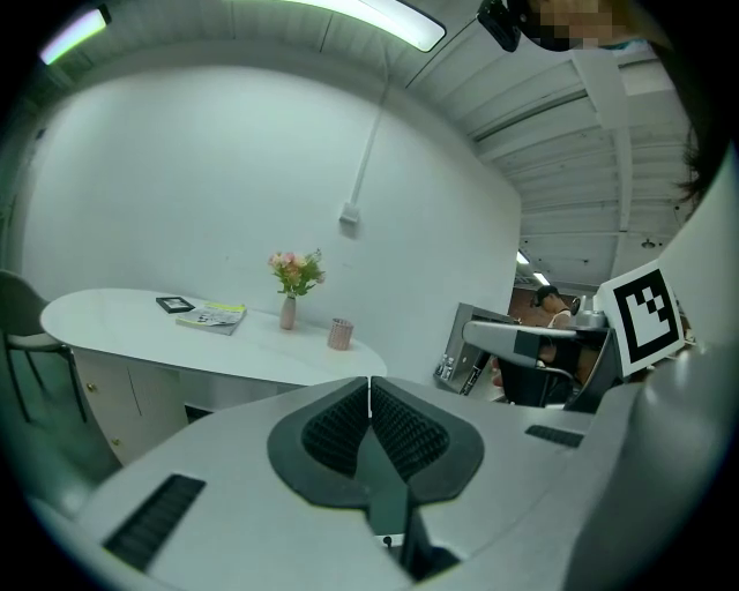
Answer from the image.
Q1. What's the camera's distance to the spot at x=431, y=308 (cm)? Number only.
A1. 120.2

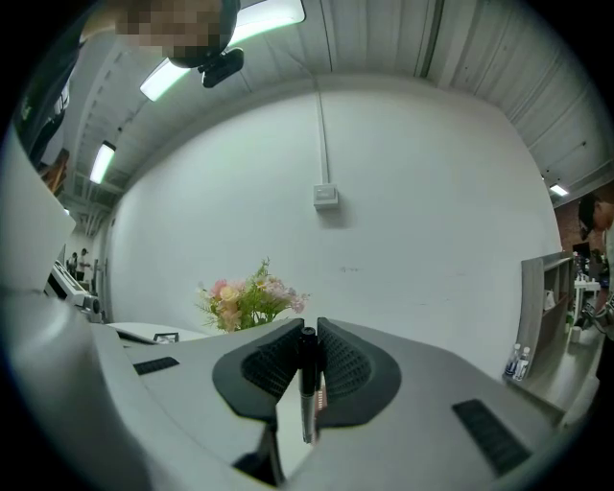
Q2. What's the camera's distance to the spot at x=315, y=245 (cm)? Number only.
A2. 52.5

